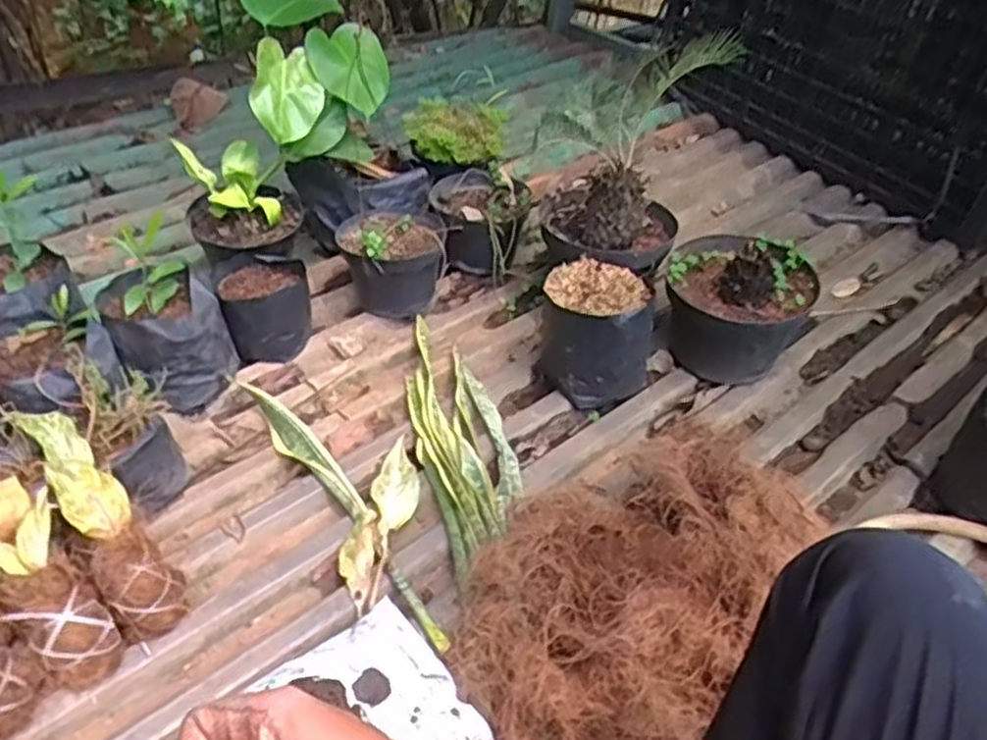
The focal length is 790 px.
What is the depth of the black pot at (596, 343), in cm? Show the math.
Edge pixels: (592, 258), (592, 411)
Real span ≈ 22.6 cm
Span in the image = 411 - 258 = 153 px
Depth = focal length × real span / span in the image = 790 × 22.6 / 153 = 116.7 cm
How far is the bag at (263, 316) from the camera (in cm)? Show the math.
Edge pixels: (262, 255), (262, 362)
Real span ≈ 16.3 cm
Span in the image = 362 - 255 = 107 px
Depth = focal length × real span / span in the image = 790 × 16.3 / 107 = 120.3 cm
